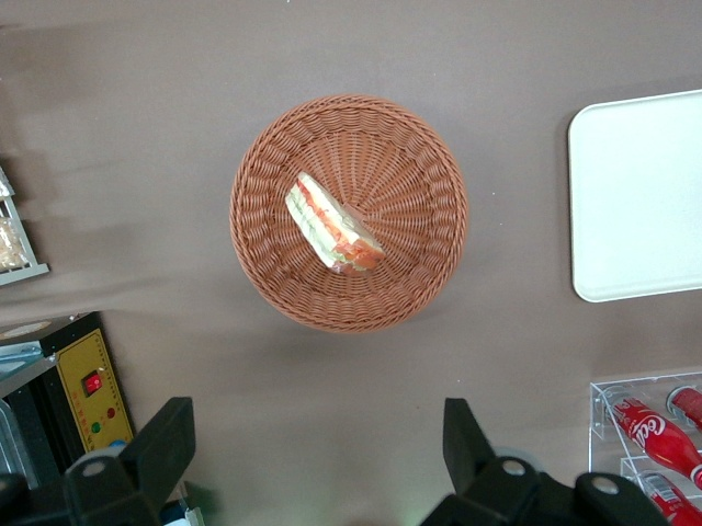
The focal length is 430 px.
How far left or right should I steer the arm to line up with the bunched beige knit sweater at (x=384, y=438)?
Bunched beige knit sweater not visible.
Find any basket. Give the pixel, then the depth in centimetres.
(x=270, y=258), 56.5 cm
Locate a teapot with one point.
No teapot in this image.
